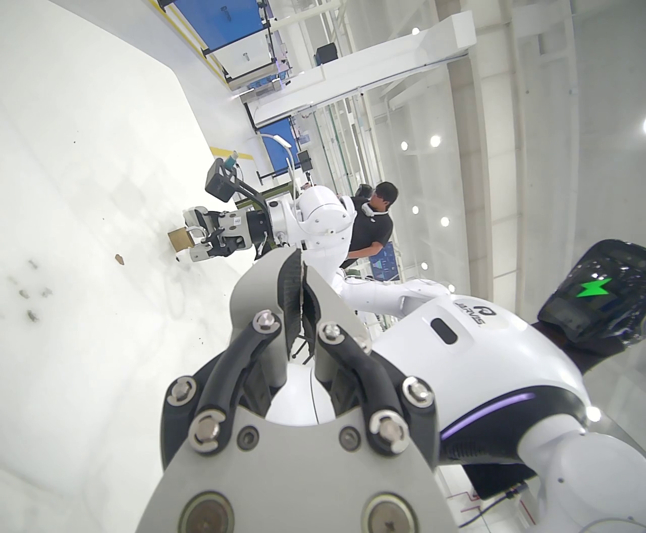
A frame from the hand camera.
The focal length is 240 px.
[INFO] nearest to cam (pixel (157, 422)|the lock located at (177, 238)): pixel (157, 422)
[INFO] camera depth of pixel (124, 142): 363 millimetres
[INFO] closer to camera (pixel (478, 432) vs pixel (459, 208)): pixel (478, 432)
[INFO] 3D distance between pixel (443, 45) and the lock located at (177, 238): 4021 millimetres
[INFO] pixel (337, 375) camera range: 83 millimetres
